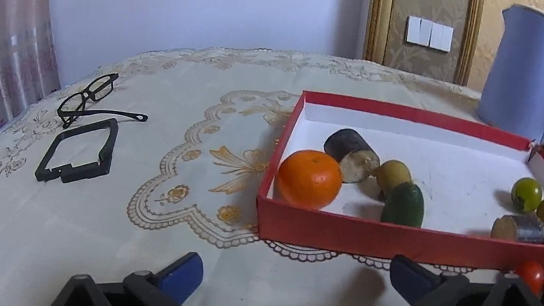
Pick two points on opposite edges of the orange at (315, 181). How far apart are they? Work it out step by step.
Actual size ≈ 4.2 cm
Endpoints: (278, 169), (339, 189)
Size in the image = √((339 − 278)² + (189 − 169)²) = 64 px
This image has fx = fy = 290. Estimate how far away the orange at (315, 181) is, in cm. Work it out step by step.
Distance = focal length × actual size / size in the image = 290 × 4.2 / 64 = 19.0 cm
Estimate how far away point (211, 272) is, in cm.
15.0
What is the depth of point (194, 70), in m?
0.463
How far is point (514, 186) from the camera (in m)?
0.214
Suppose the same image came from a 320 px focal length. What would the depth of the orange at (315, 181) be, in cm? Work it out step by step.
Distance = focal length × actual size / size in the image = 320 × 4.2 / 64 = 21.0 cm
